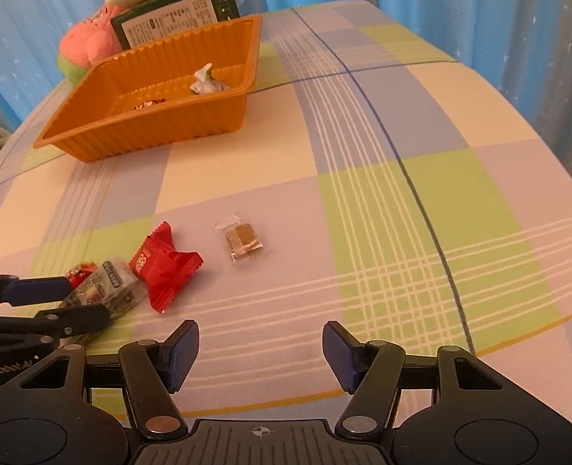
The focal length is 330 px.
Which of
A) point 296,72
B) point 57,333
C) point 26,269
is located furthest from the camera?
point 296,72

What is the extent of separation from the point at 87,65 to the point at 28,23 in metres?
0.670

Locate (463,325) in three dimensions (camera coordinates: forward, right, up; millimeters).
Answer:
(178, 109, -55)

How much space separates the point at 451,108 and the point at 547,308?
0.226 meters

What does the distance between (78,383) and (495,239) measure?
25.1cm

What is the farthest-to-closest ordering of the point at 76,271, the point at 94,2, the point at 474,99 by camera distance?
the point at 94,2, the point at 474,99, the point at 76,271

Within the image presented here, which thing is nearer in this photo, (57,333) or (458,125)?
(57,333)

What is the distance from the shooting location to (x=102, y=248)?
26.8cm

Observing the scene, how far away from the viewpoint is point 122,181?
1.062 feet

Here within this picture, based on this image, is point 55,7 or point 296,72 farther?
point 55,7

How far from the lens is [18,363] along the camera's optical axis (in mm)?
111

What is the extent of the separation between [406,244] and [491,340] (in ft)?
0.288

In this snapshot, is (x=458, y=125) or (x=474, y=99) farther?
(x=474, y=99)

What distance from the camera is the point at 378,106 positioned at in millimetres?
326

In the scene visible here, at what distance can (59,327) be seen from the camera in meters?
0.155

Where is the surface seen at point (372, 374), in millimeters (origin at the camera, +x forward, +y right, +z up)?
(76, 22, -35)

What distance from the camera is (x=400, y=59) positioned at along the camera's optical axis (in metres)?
0.387

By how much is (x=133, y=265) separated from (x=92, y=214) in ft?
0.384

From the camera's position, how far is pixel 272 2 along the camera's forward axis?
691 mm

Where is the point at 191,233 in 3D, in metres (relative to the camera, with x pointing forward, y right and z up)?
(0.260, -0.075, -0.001)

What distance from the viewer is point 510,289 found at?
18.5 cm

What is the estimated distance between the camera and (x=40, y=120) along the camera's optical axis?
1.700 feet

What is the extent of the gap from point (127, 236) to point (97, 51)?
41.9 cm
